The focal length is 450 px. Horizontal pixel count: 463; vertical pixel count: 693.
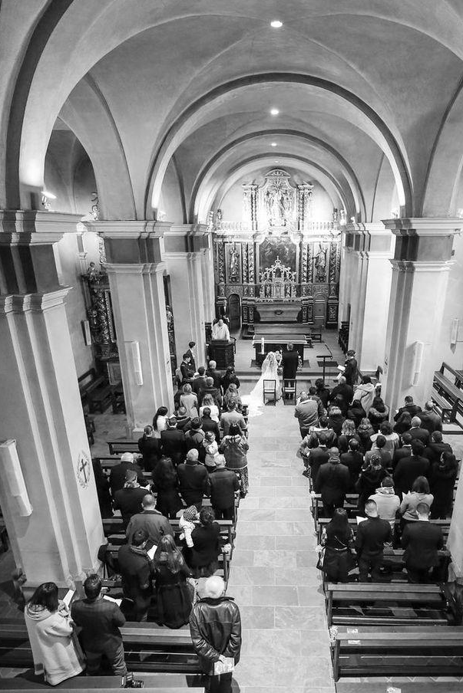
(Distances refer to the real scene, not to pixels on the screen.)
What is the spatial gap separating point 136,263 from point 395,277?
5.08m

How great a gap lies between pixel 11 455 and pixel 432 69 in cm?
747

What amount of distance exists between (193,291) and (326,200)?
1086 cm

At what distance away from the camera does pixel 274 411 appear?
10719 millimetres

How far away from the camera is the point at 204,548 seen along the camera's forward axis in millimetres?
5242

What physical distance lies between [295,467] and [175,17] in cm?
712

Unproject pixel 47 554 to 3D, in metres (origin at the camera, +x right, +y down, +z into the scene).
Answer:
(-1.90, 2.20, 5.20)

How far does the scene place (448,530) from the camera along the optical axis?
19.3ft

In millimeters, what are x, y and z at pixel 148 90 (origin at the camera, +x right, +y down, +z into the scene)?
(-1295, -4232, 7280)

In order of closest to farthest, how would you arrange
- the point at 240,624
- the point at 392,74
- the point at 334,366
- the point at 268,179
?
the point at 240,624, the point at 392,74, the point at 334,366, the point at 268,179

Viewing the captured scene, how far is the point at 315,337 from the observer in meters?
19.2

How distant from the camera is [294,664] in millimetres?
4643

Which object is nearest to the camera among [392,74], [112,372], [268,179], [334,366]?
[392,74]

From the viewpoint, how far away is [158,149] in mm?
8121

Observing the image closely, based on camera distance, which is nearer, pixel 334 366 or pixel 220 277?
pixel 334 366

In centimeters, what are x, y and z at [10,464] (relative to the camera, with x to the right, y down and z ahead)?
(-208, 111, 468)

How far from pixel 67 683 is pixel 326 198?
66.7 feet

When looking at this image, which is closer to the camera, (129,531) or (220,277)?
(129,531)

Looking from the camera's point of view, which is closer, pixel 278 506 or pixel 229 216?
pixel 278 506

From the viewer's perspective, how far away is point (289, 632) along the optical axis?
498 cm

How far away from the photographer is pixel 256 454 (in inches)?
341

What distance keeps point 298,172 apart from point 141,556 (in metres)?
19.6

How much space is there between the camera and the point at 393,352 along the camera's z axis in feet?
29.1
